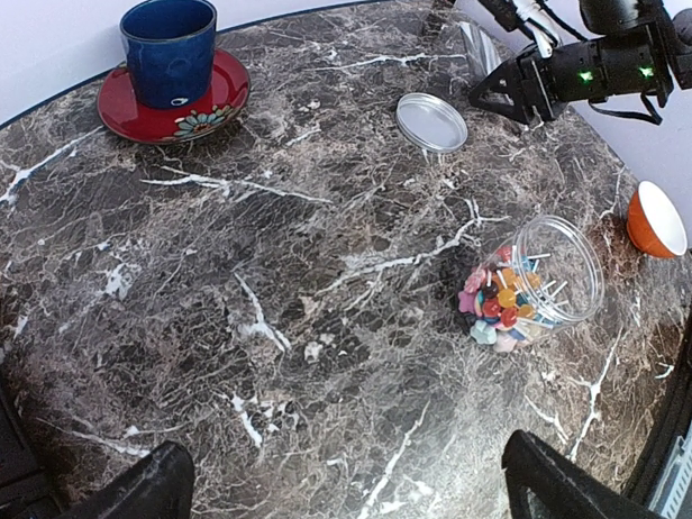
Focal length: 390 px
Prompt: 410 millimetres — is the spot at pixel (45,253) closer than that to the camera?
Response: yes

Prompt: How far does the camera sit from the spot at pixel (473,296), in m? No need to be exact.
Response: 0.30 metres

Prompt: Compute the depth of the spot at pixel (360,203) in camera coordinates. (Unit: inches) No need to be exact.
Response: 14 inches

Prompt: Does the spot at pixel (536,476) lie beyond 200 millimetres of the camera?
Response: no

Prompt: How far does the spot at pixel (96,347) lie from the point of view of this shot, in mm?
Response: 234 millimetres

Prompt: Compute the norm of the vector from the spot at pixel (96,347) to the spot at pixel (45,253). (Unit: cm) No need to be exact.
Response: 10 centimetres

